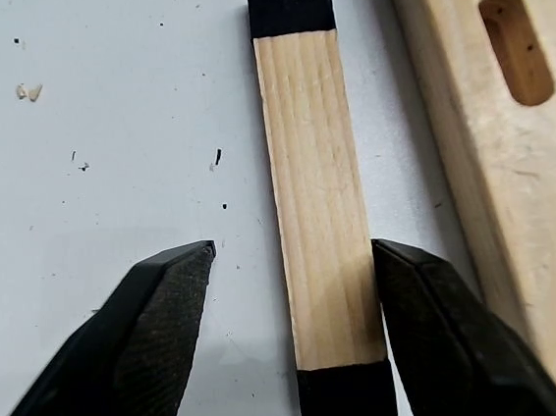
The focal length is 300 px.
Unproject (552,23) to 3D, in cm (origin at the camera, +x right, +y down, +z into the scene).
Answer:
(7.8, -5.3, 8.5)

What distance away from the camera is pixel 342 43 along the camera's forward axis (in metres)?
0.116

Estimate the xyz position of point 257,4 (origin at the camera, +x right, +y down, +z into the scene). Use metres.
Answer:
(-0.007, -0.068, 0.106)

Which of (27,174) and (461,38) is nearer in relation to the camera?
(461,38)

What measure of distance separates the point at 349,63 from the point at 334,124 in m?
0.033

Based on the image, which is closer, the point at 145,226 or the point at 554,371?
the point at 554,371

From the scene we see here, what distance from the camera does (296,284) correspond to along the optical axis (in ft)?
0.297

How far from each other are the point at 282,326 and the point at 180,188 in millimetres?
63

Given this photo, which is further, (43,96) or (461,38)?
(43,96)

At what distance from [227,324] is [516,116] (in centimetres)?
10.9

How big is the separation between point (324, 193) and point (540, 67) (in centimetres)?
7.1

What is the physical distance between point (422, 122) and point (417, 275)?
0.066m

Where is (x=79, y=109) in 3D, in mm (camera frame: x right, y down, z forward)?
(-78, -39, 122)

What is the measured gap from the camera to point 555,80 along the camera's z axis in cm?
8.3

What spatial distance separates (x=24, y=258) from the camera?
0.377 ft

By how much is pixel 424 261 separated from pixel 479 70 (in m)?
0.059

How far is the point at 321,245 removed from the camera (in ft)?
0.300

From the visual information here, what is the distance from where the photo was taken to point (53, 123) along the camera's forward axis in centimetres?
12.2

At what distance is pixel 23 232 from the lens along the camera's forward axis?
0.117 metres

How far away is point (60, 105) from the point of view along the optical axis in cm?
12.3

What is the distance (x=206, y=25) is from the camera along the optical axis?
0.121 meters
